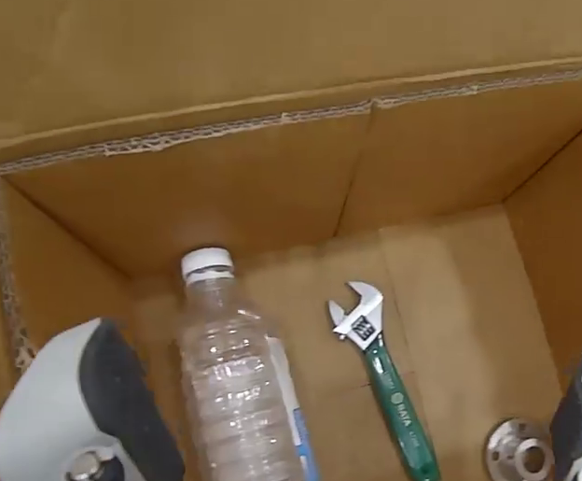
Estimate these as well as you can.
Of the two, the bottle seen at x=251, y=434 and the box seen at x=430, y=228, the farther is the box.
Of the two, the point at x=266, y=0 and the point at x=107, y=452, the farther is the point at x=266, y=0.
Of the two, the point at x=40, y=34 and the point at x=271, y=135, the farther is the point at x=271, y=135.
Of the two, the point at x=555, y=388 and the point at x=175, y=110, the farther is the point at x=555, y=388.
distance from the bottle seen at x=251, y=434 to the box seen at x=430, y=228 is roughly 20.0 cm
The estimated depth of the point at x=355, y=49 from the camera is 18.0 cm.
